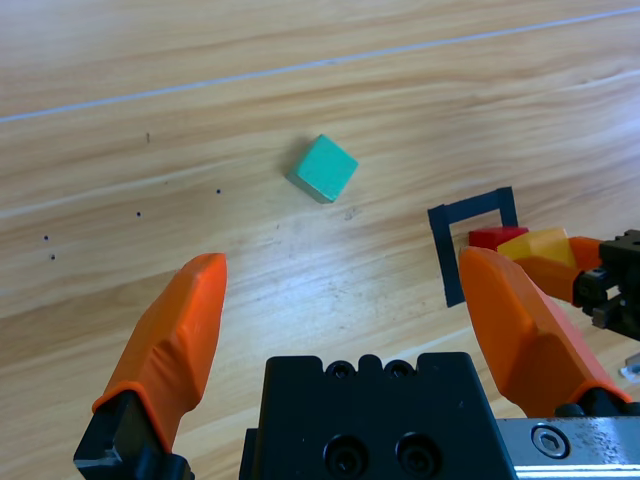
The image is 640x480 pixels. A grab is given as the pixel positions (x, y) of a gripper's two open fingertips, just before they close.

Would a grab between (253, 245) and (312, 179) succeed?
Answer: No

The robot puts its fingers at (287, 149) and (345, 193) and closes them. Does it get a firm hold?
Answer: Yes

